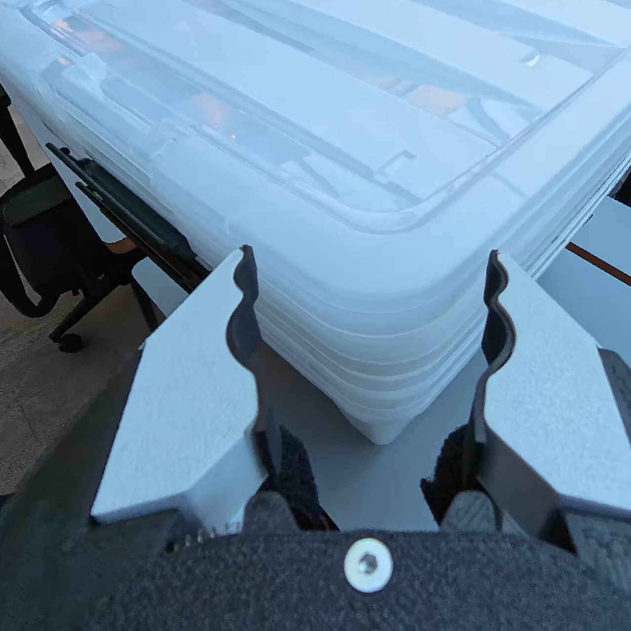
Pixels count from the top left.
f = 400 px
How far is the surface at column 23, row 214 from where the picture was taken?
92.4cm
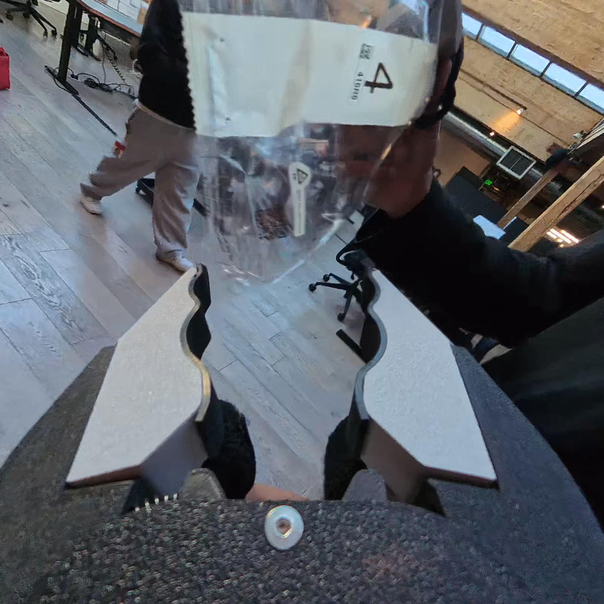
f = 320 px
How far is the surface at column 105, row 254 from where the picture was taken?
184.0cm
